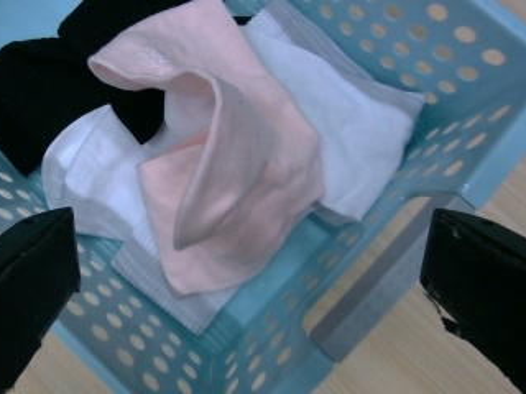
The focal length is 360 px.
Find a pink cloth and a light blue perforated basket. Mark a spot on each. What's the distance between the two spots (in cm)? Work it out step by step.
Pink cloth: pixel (232, 186), depth ≈ 14.1 cm
Light blue perforated basket: pixel (449, 48), depth ≈ 16.1 cm
Offset in the image plane ≈ 11.8 cm
Depth offset = 16.1 - 14.1 = 2.0 cm
Total distance = √(offset in the image plane² + depth offset²) = √(11.8² + 2.0²) = 12.0 cm
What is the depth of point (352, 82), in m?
0.201
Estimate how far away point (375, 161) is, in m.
0.192
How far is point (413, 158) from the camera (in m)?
0.189
